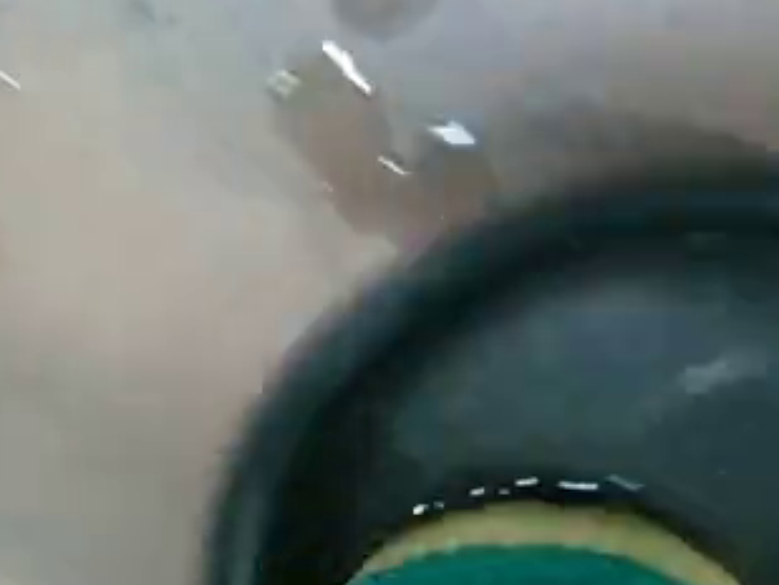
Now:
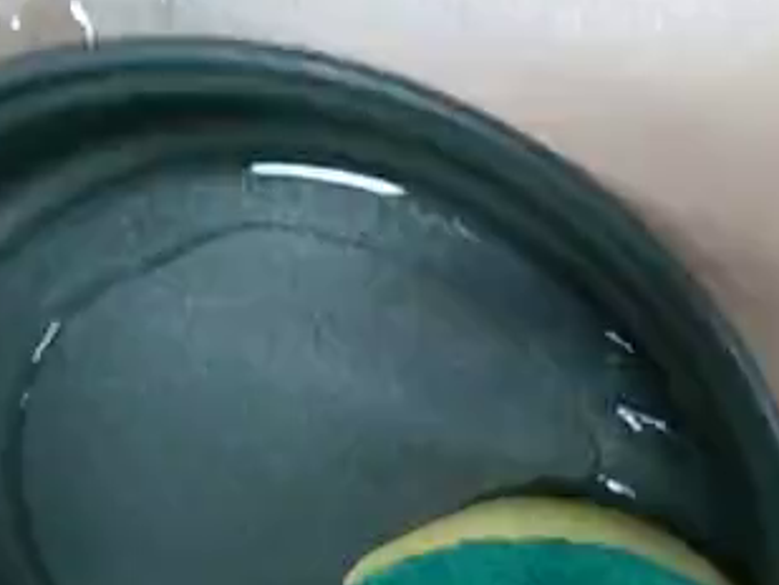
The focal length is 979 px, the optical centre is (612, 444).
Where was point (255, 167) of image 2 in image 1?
moved
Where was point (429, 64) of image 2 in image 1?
out of view
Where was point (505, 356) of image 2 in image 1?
out of view
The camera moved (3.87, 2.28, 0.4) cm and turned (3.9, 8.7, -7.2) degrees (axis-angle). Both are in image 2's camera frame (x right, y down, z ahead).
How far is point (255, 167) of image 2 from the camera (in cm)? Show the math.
Same point in image 1: it moved, so can't triangulate
Depth ≈ 14.1 cm
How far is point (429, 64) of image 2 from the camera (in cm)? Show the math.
Same point in image 1: out of view, so can't triangulate
Depth ≈ 13.9 cm
